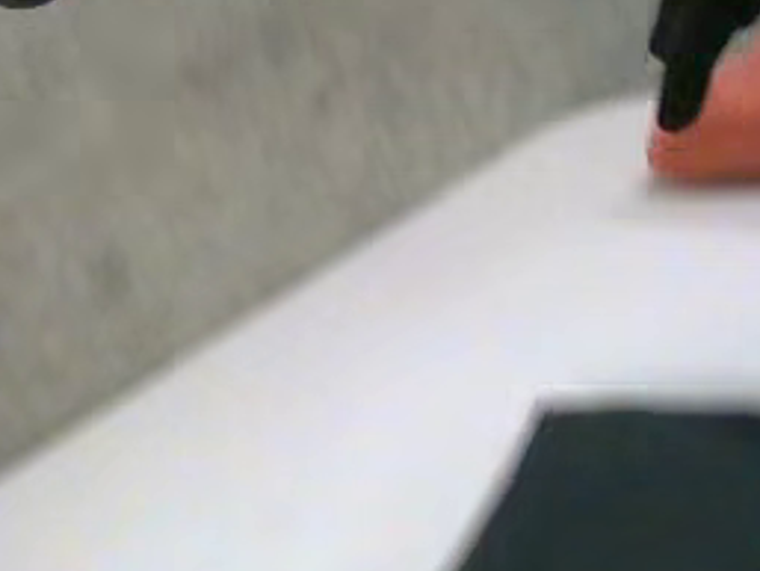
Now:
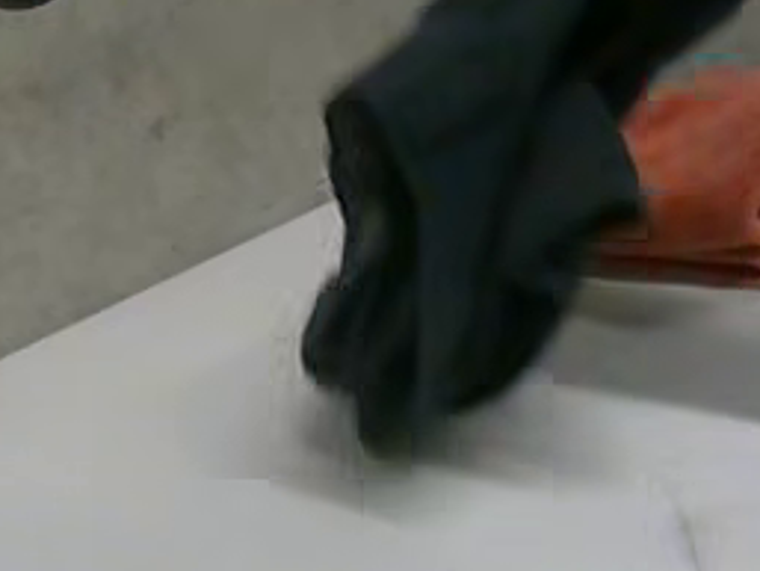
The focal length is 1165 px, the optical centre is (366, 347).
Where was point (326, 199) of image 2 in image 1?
[498, 146]
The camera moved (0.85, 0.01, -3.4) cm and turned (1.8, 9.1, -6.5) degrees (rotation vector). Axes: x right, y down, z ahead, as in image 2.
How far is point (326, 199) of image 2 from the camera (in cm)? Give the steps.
In image 1: (498, 146)
Lens distortion: small
With the camera's turn undone = (498, 146) rotated by (-1.8, -9.1, 6.5) degrees = (332, 190)
Parallax in y = 190 - 199 = -9 px, too small to triangulate
Estimated depth ~ 96.4 cm
